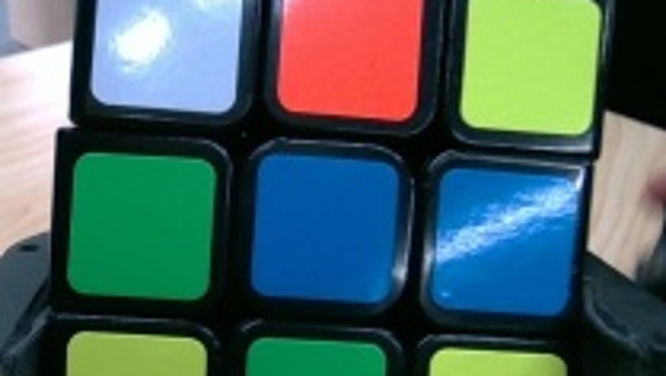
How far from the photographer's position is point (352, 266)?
0.084 meters

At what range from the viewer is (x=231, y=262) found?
8.2 cm

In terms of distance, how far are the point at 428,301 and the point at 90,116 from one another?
0.150 ft

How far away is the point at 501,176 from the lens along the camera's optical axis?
0.087 metres

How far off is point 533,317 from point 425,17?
3.8 centimetres

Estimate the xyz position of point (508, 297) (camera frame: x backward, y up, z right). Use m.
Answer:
(-0.086, -0.013, 0.020)

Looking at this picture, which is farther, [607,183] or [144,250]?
[607,183]

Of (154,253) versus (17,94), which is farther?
(17,94)

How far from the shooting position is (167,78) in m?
0.082

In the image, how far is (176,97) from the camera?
8.2 centimetres

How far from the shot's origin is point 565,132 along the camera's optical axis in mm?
89

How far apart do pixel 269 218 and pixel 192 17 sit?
0.083 ft

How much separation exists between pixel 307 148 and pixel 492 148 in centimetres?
2.2

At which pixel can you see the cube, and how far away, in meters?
(329, 224), 0.084 meters

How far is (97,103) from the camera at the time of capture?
0.080 metres

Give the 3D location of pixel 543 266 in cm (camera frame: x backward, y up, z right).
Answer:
(-8.8, -1.0, 2.5)

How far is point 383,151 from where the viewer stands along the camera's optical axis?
0.278 feet
